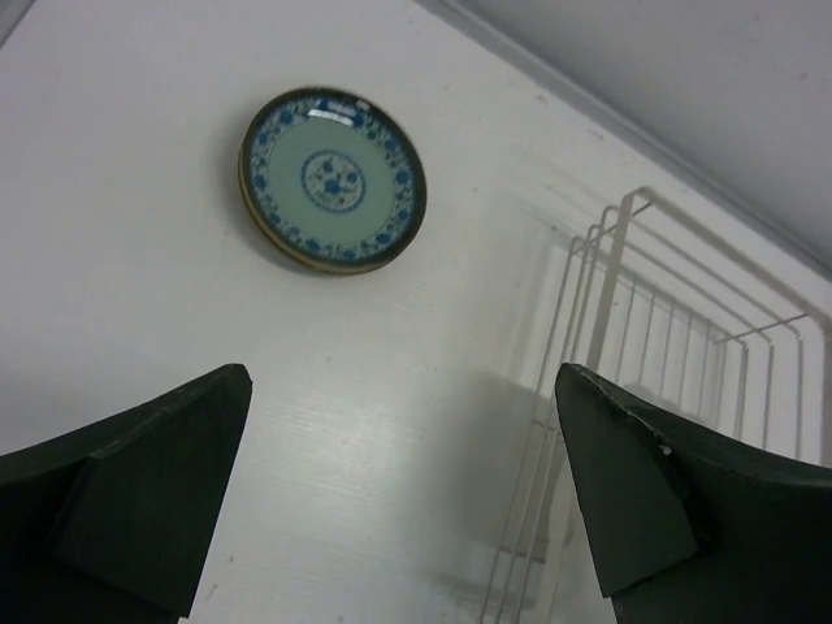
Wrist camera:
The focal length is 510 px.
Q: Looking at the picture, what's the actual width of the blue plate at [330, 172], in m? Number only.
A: 0.146
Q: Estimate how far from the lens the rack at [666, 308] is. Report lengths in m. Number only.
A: 0.565
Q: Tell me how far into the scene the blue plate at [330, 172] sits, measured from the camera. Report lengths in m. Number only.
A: 0.398
